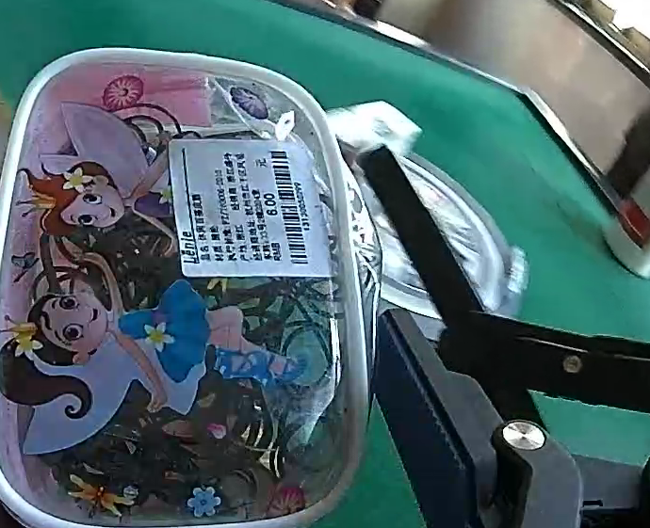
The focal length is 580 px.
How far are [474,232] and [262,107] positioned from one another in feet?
1.301

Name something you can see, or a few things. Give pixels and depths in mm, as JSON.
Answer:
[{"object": "pink pencil case", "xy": [172, 289], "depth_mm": 98}]

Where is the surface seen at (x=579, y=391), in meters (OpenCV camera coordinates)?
(0.064, 0.033, 0.132)

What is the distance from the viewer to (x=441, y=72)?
77.7cm

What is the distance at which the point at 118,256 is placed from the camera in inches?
3.85

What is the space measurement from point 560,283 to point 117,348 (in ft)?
1.581

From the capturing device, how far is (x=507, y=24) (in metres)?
1.877

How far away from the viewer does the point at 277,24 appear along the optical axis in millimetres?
634

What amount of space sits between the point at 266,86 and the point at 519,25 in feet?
6.594

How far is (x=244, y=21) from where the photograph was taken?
1.959ft

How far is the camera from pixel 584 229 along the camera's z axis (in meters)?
0.623

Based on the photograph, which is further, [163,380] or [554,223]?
[554,223]

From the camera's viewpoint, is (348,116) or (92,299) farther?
(348,116)

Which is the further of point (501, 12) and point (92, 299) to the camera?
point (501, 12)

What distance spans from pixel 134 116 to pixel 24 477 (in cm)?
7.2

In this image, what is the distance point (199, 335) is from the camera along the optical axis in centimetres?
9.7

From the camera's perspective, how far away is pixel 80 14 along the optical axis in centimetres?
45.2

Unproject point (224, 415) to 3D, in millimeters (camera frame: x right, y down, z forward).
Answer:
(-16, 26, 94)
